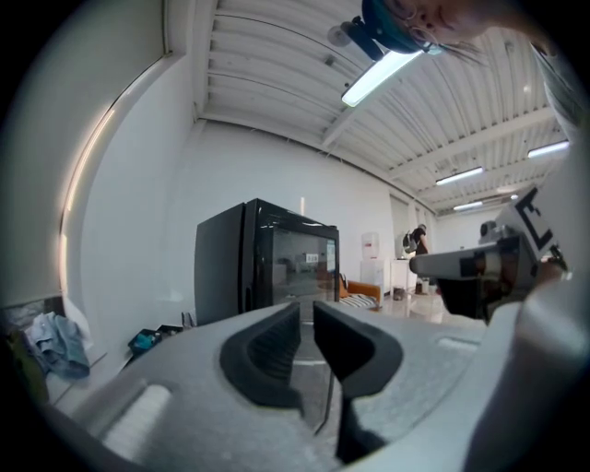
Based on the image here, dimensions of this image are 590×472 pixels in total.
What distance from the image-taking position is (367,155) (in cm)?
237.4

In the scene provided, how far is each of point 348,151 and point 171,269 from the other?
319.2 centimetres

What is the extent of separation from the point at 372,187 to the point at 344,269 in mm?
1882

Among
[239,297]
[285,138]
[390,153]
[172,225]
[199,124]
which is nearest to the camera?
[239,297]

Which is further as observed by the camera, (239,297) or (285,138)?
(285,138)

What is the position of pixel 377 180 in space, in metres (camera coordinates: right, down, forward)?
(1.794, -1.234, 2.838)

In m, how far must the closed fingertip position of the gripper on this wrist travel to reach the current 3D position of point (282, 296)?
0.173

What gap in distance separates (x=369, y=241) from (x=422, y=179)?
2.670 m

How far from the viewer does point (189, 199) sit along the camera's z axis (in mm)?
1320

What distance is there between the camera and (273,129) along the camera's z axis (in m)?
1.708

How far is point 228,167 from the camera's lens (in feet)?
5.068

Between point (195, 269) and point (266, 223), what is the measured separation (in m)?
0.342

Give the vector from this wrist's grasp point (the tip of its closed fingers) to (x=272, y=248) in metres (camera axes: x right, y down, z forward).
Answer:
(-0.058, -0.026, 0.145)

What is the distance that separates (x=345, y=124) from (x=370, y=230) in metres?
1.847

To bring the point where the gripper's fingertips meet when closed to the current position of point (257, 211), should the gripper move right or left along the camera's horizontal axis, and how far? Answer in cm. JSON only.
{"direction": "left", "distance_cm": 8.1}

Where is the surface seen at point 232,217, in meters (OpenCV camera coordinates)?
(-0.134, -0.034, 0.263)

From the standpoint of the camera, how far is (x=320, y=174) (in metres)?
2.130

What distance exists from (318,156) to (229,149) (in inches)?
55.43

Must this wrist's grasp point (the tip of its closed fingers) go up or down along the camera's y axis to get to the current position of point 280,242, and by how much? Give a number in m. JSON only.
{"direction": "up", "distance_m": 0.035}

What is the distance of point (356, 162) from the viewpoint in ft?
7.832

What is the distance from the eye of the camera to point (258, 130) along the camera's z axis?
1766 mm

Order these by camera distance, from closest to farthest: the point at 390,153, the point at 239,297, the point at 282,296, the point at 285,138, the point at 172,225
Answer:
1. the point at 239,297
2. the point at 282,296
3. the point at 172,225
4. the point at 285,138
5. the point at 390,153

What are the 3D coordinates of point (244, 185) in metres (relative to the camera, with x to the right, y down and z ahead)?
(-0.679, -0.600, 1.616)

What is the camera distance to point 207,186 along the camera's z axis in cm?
142.6

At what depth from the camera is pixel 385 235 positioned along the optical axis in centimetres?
270.0

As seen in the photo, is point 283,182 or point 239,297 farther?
point 283,182

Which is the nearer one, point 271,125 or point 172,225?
point 172,225
